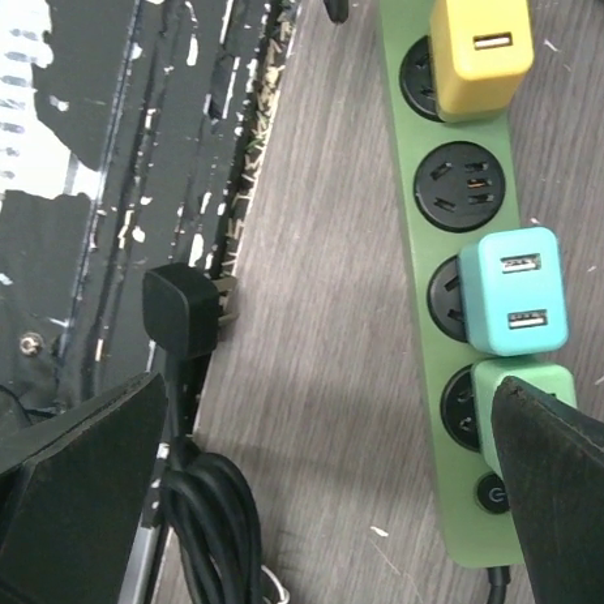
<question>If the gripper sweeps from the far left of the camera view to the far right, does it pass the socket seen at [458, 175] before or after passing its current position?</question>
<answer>After</answer>
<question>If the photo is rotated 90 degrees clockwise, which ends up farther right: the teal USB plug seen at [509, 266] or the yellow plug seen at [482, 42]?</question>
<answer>The yellow plug</answer>
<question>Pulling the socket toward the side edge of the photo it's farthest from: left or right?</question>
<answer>Left</answer>
